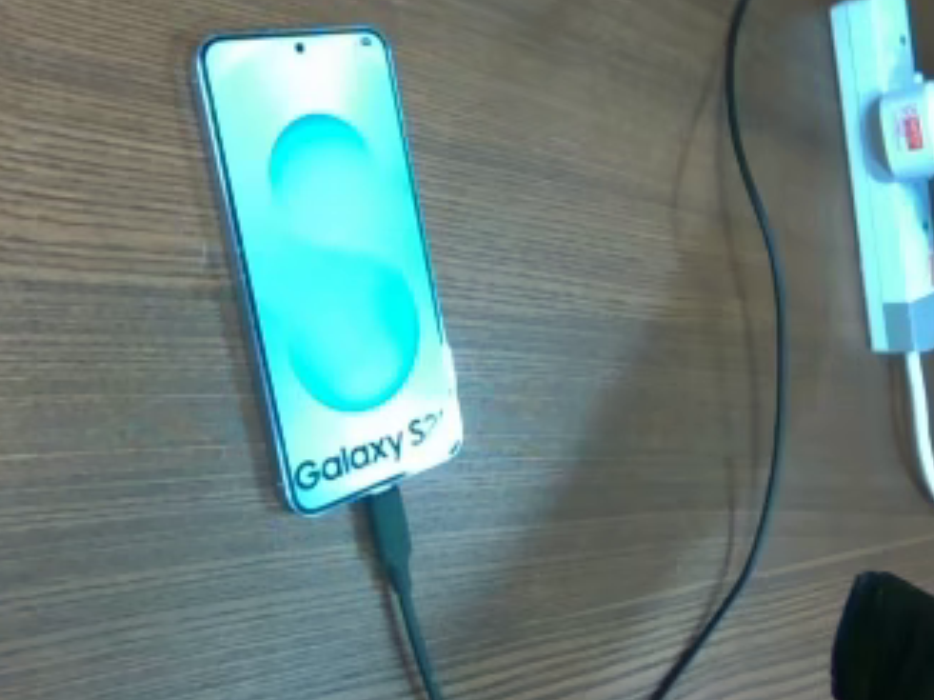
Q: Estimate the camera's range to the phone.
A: Around 11.2 inches.
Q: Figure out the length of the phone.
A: Around 5.7 inches.
